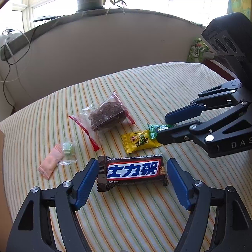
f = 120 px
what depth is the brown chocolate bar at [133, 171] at 112 mm
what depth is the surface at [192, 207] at 54 mm
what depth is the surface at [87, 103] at 201 mm
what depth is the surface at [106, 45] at 465 mm
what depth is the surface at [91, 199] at 109 mm
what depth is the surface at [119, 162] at 119 mm
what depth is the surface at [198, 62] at 652 mm
